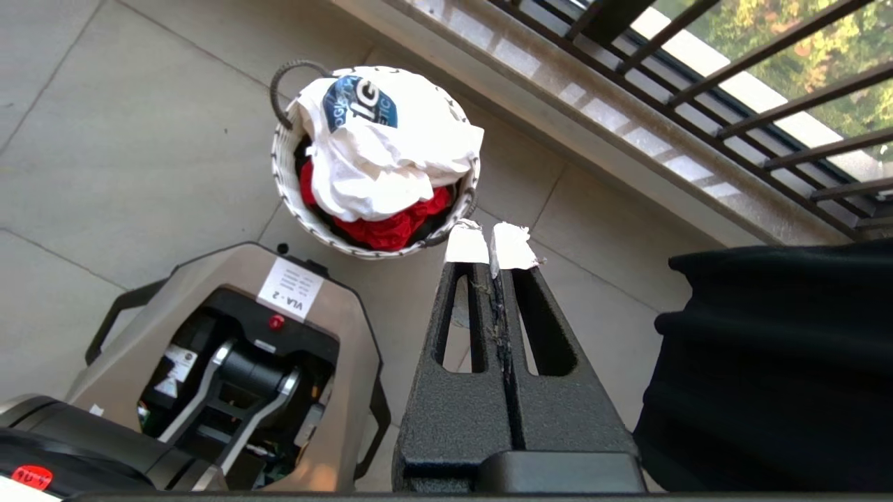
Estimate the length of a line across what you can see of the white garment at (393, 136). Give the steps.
Actual span ≈ 27.2 cm
Edge pixels: (382, 68), (405, 208)
Span in pixels = √((405 − 382)² + (208 − 68)²) = 142 px
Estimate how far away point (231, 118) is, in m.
1.192
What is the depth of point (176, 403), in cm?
95.5
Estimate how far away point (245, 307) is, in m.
0.928
